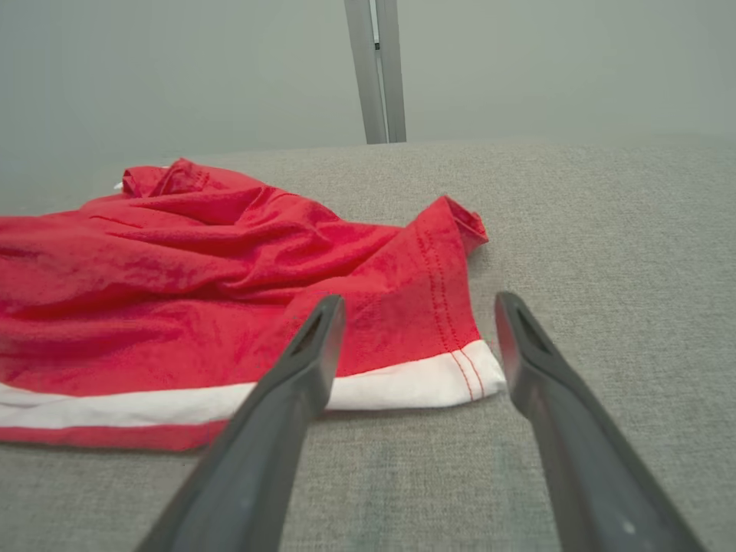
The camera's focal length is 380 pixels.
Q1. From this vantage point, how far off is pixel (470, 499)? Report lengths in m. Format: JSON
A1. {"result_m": 0.131}

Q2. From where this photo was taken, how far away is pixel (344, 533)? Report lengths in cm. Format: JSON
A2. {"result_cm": 13.1}

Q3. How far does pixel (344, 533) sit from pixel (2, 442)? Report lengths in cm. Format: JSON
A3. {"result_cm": 16.2}

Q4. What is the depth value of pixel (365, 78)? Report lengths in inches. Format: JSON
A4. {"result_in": 24.4}

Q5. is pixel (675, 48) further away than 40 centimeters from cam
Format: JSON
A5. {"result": true}

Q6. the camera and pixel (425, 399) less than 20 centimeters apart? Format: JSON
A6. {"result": true}

